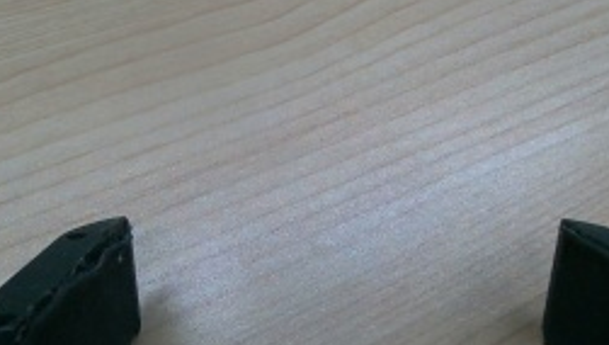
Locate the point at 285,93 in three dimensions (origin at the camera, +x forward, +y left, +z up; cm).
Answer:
(13.2, 0.5, 1.9)

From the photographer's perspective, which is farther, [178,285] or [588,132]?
[588,132]

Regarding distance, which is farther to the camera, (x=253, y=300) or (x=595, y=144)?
(x=595, y=144)

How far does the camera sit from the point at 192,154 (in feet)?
0.399

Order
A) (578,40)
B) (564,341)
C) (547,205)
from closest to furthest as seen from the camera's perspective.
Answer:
(564,341)
(547,205)
(578,40)

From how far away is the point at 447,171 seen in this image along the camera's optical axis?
0.121m

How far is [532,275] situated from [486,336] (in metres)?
0.017

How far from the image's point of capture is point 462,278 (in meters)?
0.107

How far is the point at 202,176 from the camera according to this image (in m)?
0.118

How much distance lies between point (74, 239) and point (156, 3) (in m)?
0.090

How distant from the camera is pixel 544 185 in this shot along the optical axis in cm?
11.9

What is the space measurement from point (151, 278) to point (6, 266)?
0.031 metres

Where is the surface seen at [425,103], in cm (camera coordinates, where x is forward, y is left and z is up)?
(13.1, -2.9, 1.7)

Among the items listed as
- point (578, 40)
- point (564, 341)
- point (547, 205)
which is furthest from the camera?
point (578, 40)

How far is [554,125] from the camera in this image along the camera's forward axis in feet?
0.423

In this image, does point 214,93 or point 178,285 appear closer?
point 178,285

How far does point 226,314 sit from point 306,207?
0.029m

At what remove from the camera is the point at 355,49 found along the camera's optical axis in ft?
0.462

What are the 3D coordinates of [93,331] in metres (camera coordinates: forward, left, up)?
(0.071, 0.030, -0.022)

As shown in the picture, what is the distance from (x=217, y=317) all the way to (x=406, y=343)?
37mm

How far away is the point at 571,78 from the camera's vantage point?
0.449ft

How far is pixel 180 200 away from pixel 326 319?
0.135 ft

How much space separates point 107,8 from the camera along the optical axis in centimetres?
14.8
